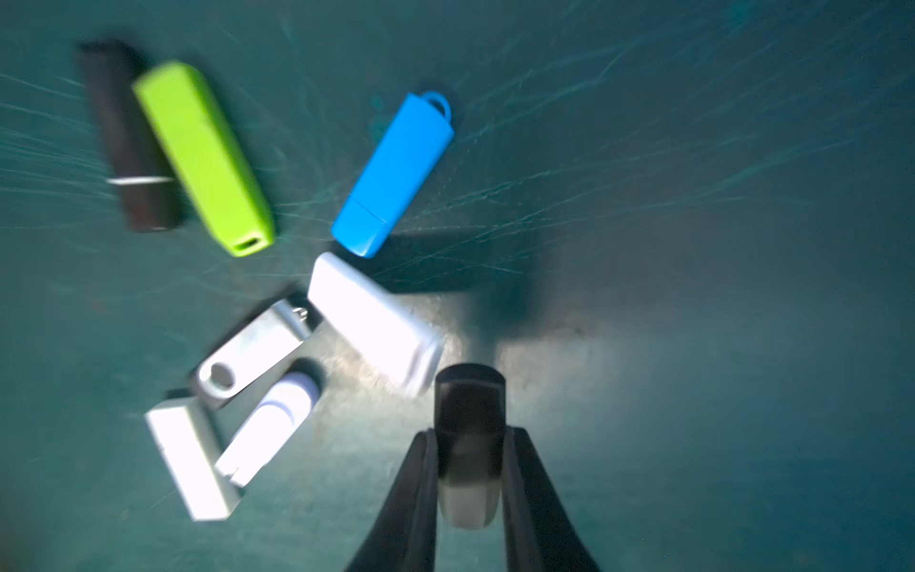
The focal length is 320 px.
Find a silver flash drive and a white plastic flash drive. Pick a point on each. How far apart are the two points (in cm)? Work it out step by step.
Silver flash drive: pixel (278, 330), depth ≈ 12.2 cm
White plastic flash drive: pixel (398, 344), depth ≈ 11.6 cm
Offset across the image ≈ 4.7 cm
Depth offset = 12.2 − 11.6 = 0.6 cm
Total distance = √(offset across the image² + depth offset²) = √(4.7² + 0.6²) = 4.7 cm
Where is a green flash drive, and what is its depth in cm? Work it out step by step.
Location: (173, 92)
Edges: (177, 174), (237, 143)
Apparent span = √((237 − 177)² + (174 − 143)²) = 68 px
Physical span ≈ 2.2 cm
Distance from the camera = focal length × physical span ÷ apparent span = 320 × 2.2 ÷ 68 = 10.4 cm
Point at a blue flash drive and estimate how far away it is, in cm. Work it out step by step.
Location: (417, 136)
Edges: (350, 251), (441, 96)
Apparent span = √((441 − 350)² + (251 − 96)²) = 180 px
Physical span ≈ 5.7 cm
Distance from the camera = focal length × physical span ÷ apparent span = 320 × 5.7 ÷ 180 = 10.1 cm
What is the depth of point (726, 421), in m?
0.127
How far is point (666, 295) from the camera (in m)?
0.116
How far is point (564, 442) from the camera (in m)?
0.134
